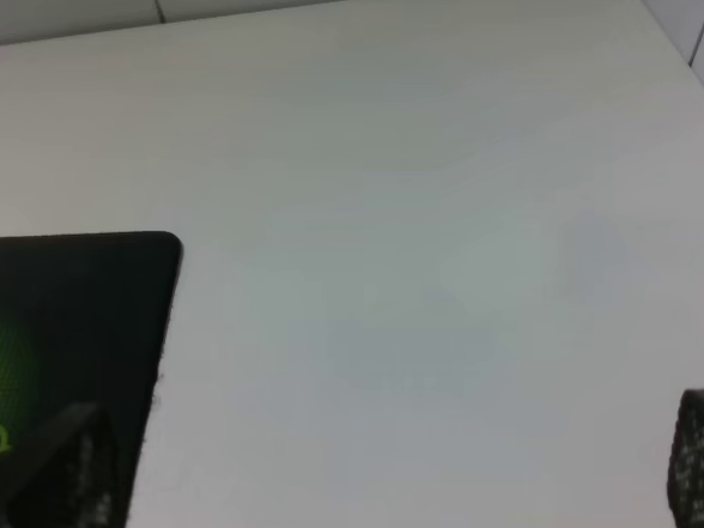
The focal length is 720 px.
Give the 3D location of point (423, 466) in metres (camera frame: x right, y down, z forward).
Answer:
(0.037, 0.105, 0.376)

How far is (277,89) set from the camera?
0.583m

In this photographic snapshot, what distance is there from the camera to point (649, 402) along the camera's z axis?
0.388 m

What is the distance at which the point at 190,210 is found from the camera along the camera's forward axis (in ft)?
1.649

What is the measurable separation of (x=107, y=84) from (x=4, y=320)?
0.779ft

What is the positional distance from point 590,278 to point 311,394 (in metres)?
0.185

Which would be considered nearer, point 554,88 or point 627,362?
point 627,362

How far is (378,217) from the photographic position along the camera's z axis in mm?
488

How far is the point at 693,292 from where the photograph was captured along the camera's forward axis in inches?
16.96

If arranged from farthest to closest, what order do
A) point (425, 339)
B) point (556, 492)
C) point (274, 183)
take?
point (274, 183) > point (425, 339) > point (556, 492)

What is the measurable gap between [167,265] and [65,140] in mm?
163

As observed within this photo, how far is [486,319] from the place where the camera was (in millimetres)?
430

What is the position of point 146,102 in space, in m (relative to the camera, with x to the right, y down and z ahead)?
(-0.163, -0.128, 0.581)

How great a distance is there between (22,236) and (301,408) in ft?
0.767

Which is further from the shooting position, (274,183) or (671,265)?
(274,183)

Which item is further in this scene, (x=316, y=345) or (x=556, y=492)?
(x=316, y=345)

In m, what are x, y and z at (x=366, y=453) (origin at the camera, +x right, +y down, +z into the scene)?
(0.008, 0.100, 0.383)

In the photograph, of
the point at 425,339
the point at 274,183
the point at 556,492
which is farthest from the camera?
the point at 274,183

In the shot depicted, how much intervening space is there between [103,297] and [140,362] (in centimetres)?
5.6

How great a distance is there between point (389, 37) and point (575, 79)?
15.9cm

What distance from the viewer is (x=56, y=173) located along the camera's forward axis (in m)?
0.534

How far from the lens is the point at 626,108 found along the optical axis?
1.772ft

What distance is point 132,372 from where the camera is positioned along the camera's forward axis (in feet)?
1.375
